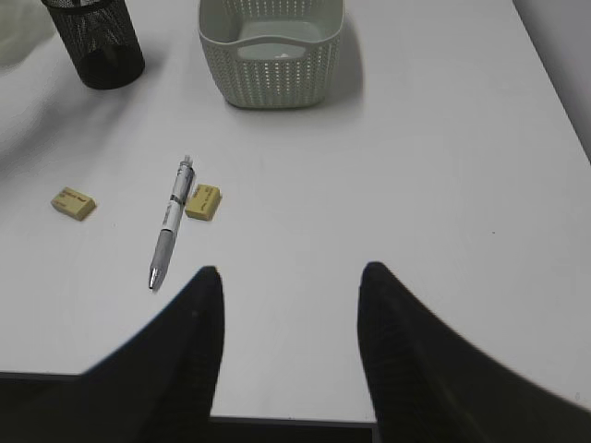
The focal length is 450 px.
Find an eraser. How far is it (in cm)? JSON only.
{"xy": [77, 205], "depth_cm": 40.6}
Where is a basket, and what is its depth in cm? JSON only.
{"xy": [247, 51], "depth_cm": 44.3}
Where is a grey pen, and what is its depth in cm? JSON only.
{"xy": [186, 174], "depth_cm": 43.0}
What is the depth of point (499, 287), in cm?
36.2
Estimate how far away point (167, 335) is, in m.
0.084
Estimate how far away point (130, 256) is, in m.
0.386
